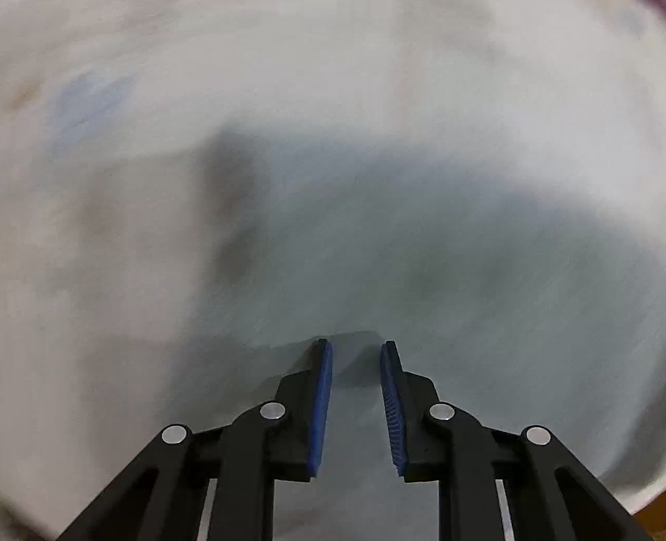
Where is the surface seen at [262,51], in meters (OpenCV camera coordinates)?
(-0.038, -0.111, 0.131)

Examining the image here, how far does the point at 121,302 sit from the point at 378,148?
143 millimetres

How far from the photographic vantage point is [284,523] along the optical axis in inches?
5.16

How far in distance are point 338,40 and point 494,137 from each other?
0.096m

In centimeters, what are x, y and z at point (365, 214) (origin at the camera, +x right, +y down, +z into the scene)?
(1.3, -2.4, 13.2)

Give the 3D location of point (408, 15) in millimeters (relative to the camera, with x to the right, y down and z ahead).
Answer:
(41, -150, 138)

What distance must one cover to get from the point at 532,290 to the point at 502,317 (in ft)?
0.073

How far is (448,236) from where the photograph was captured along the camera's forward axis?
134mm

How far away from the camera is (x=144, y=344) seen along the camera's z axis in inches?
5.14

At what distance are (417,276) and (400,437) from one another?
7.4 cm

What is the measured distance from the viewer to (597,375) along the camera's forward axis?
0.141m

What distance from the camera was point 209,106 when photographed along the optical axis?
13.2 centimetres

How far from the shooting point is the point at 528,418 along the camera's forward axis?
13.7 cm

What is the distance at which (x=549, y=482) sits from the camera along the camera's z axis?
48mm

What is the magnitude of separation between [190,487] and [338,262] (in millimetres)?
100

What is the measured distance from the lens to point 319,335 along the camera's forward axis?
0.131 meters

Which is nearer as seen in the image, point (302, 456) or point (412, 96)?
point (302, 456)

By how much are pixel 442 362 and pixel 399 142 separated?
4.02 inches

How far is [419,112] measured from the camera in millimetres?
134

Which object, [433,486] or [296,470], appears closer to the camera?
[296,470]
